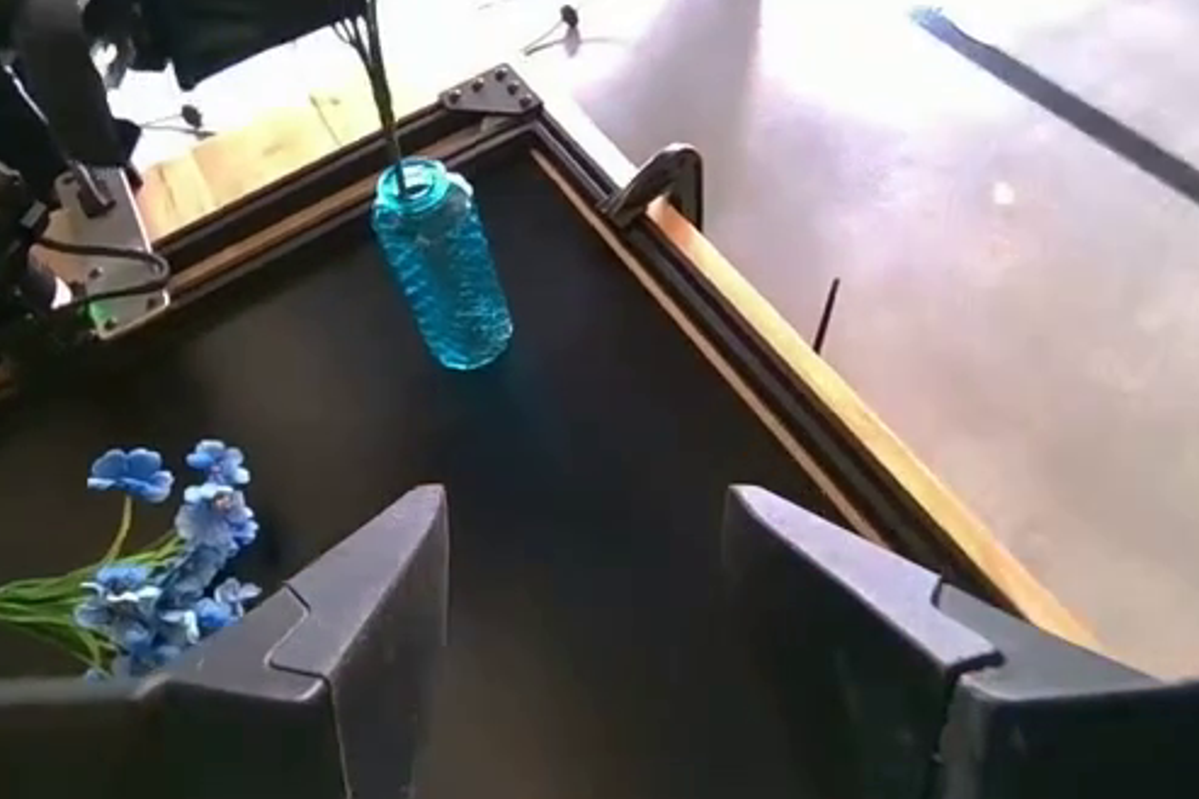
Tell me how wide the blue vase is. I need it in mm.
About 53 mm.
